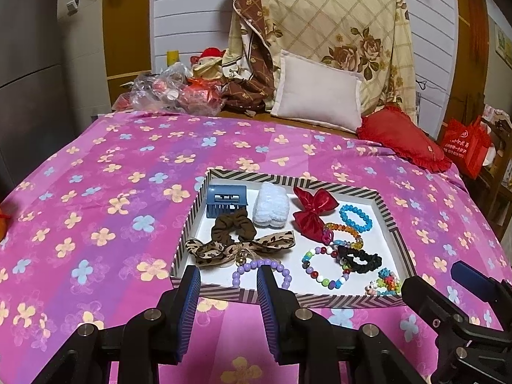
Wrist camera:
Which would use up more space in a suitcase: the white fluffy clip or the white pillow at pixel (317,91)?
Options: the white fluffy clip | the white pillow
the white pillow

For someone behind the camera facing the same way, is the red cushion at pixel (405,139) on their right-hand side?
Options: no | yes
yes

Because of the red cushion at pixel (405,139), which side of the frame is the risky lane, left or right?
Options: left | right
right

When resizing the outline of the white fluffy clip to match the white pillow at pixel (317,91), would a scale factor below 1 be an error?
Options: yes | no
yes

